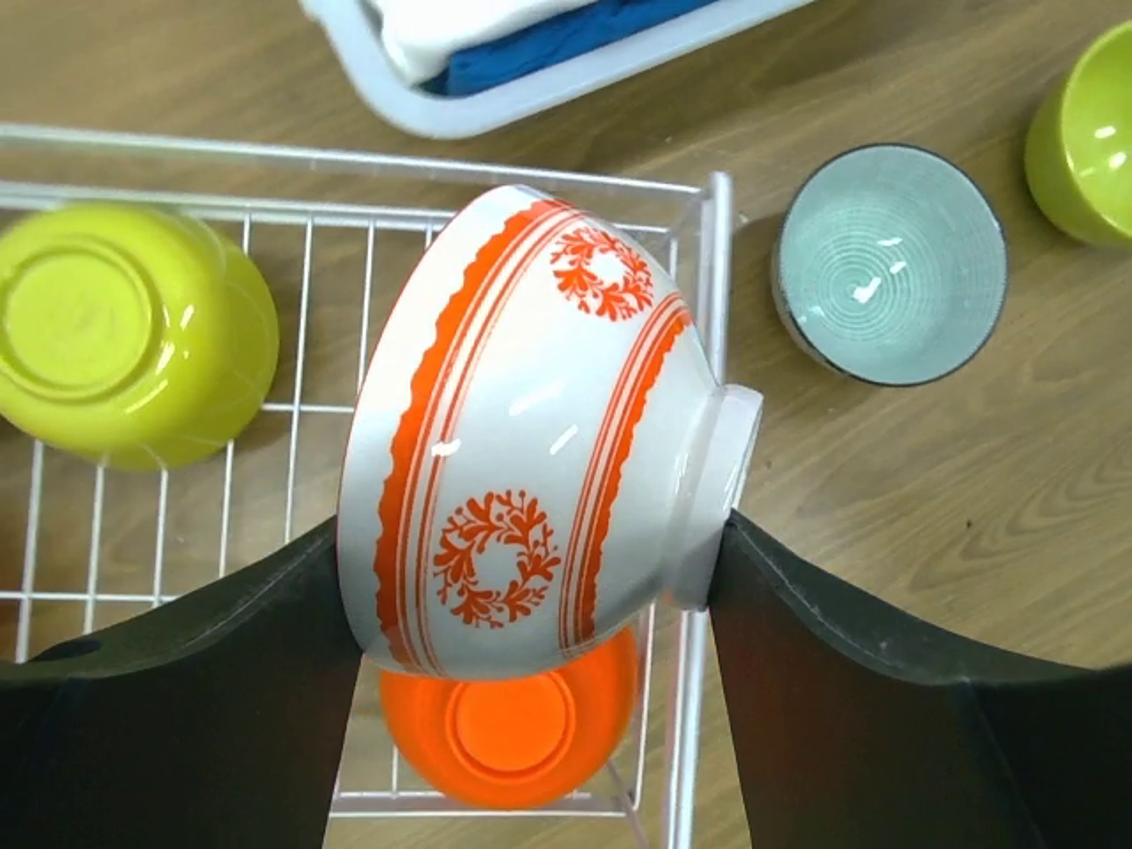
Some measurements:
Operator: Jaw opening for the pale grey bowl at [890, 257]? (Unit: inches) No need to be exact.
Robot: Approx. 4 in
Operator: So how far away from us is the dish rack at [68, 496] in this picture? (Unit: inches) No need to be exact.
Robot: Approx. 13 in
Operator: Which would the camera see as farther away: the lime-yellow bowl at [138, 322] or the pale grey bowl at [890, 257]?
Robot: The pale grey bowl
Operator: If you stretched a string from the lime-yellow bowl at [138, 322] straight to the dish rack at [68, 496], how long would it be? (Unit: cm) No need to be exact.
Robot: Approx. 14 cm
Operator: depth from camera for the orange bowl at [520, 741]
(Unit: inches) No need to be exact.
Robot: Approx. 10 in
